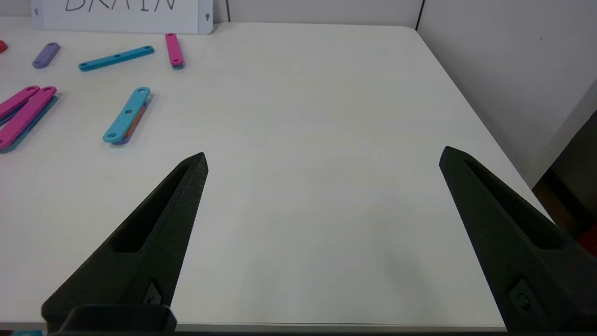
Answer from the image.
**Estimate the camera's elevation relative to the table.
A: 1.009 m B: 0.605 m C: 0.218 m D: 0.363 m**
C

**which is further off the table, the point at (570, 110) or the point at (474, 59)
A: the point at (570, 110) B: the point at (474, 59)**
A

